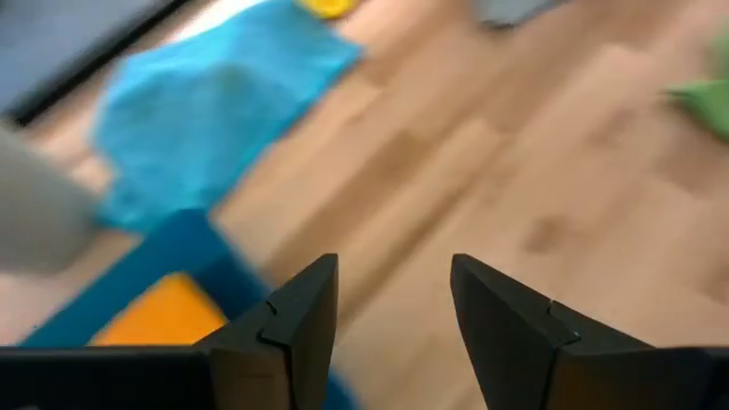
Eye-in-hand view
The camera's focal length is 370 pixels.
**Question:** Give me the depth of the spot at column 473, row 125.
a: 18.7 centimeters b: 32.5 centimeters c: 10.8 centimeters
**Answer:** b

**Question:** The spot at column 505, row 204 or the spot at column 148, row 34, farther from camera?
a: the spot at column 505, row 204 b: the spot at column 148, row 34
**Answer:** b

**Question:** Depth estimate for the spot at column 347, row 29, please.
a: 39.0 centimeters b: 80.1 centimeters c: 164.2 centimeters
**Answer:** a

